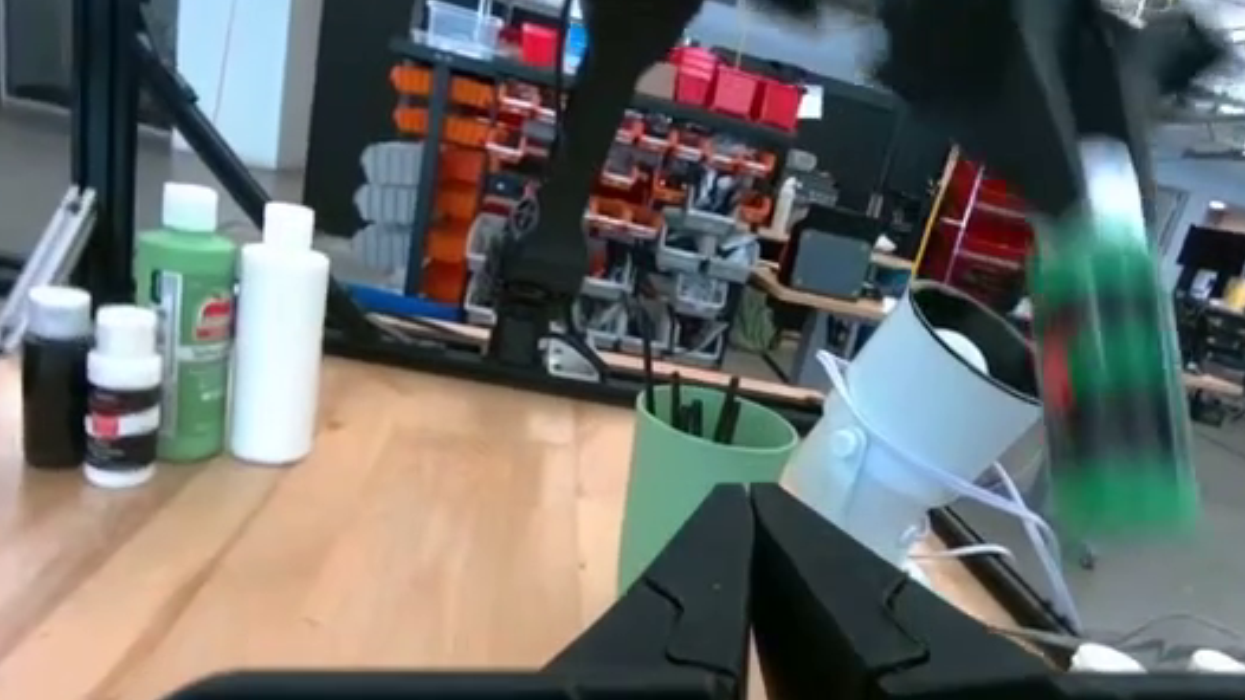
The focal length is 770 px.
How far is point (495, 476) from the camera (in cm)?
55.2
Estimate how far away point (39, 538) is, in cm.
37.6
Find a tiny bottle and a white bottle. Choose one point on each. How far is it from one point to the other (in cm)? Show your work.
Tiny bottle: pixel (57, 339), depth ≈ 41.4 cm
White bottle: pixel (282, 270), depth ≈ 45.5 cm
Gap across the image ≈ 11.1 cm
Depth gap = 45.5 - 41.4 = 4.1 cm
Straight-line distance = √(gap across the image² + depth gap²) = √(11.1² + 4.1²) = 11.8 cm
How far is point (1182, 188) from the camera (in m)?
4.79
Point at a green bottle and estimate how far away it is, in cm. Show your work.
Location: (183, 258)
Edges: (185, 185), (185, 459)
Apparent span = 459 - 185 = 274 px
Physical span ≈ 16.5 cm
Depth = focal length · physical span / apparent span = 770 · 16.5 / 274 = 46.4 cm
